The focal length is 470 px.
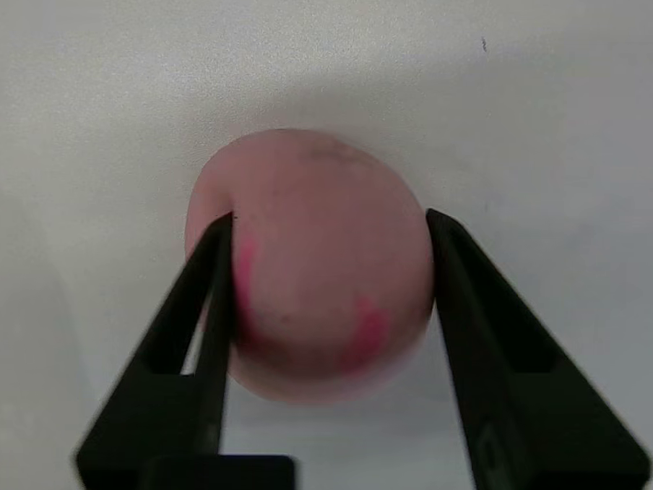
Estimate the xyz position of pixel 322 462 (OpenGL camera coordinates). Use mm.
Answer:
(-2, -107, -229)

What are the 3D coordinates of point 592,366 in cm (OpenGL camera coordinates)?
(12.2, -5.6, -22.4)

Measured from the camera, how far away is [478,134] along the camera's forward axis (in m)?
0.20

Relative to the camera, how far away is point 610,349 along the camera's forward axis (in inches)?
8.73

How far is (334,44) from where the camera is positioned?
18.3cm

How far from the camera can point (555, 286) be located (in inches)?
8.37

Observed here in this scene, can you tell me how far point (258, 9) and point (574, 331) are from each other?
19.3 centimetres

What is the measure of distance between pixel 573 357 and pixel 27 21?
0.27 m

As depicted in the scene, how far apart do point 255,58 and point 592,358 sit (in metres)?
0.20

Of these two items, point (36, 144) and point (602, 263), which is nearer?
point (36, 144)

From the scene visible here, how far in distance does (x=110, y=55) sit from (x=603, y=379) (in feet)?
0.85

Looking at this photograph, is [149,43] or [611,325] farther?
[611,325]

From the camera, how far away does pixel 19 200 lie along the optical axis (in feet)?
0.62

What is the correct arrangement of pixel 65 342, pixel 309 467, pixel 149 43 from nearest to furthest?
pixel 149 43, pixel 65 342, pixel 309 467

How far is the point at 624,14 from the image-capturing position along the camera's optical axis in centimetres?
18.7

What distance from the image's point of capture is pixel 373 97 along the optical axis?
18.8cm

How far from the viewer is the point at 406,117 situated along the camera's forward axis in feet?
0.63

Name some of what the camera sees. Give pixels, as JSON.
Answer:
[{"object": "peach", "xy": [316, 266]}]
